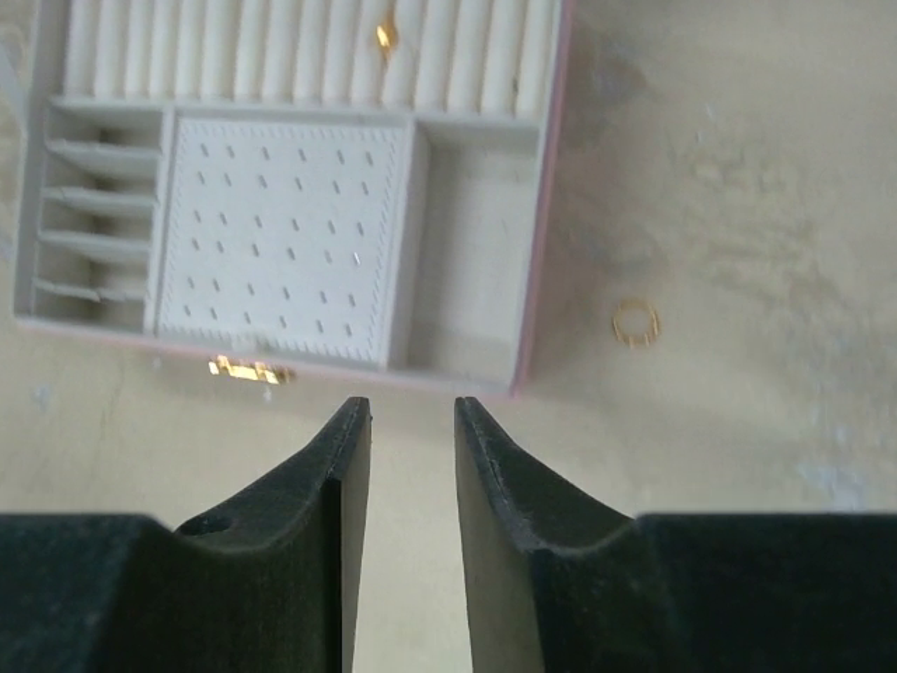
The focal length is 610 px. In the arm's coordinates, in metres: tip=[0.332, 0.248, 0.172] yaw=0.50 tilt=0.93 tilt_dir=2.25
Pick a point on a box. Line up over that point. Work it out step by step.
Box: pixel (471, 253)
Going straight down, the gripper lands at: (489, 381)
Error right in the image ≈ -0.002 m
Error up in the image ≈ 0.057 m
Image right, in the arm's axes = (cos(yaw), sin(yaw)) = (cos(0.50), sin(0.50)) = (0.878, 0.479)
Image up, in the arm's axes = (-sin(yaw), cos(yaw)) = (-0.479, 0.878)
Move = error right × image right + error up × image up = -0.002 × (0.878, 0.479) + 0.057 × (-0.479, 0.878) = (-0.029, 0.049) m
New position = tip + move = (0.332, 0.248) + (-0.029, 0.049) = (0.303, 0.297) m
Length of the move = √((-0.029)² + 0.049²) = 0.057 m
Lined up before moving (within 0.02 m)? 0.057 ≥ 0.02, so no
